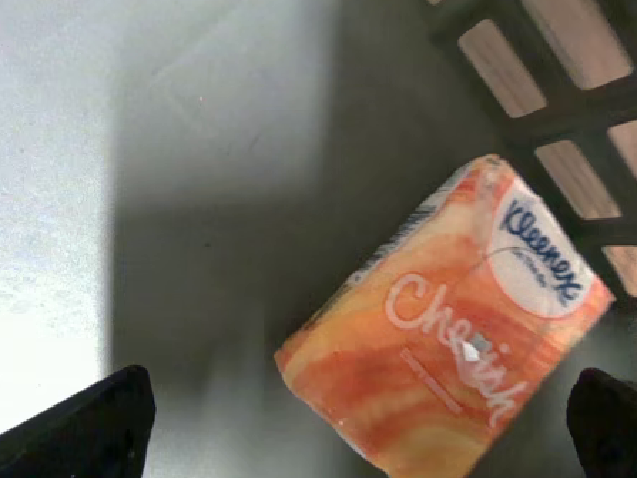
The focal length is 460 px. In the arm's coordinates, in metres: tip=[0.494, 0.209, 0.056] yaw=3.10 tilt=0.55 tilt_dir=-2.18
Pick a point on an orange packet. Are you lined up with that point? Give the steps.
Orange packet: at (419, 360)
Going straight down, the gripper lands at: (342, 381)
Error right in the image ~ 0.017 m
Error up in the image ~ 0.004 m
Image right, in the arm's axes = (cos(yaw), sin(yaw)) = (cos(3.10), sin(3.10)) = (-0.999, 0.042)
Image up, in the arm's axes = (-sin(yaw), cos(yaw)) = (-0.042, -0.999)
Move = error right * image right + error up * image up = 0.017 * (-0.999, 0.042) + 0.004 * (-0.042, -0.999) = (-0.017, -0.003) m
New position = tip + move = (0.494, 0.209) + (-0.017, -0.003) = (0.477, 0.206) m
Distance to move = sqrt((-0.017)**2 + (-0.003)**2) = 0.017 m
Lined up (within 0.02 m)? 0.017 < 0.02, so yes
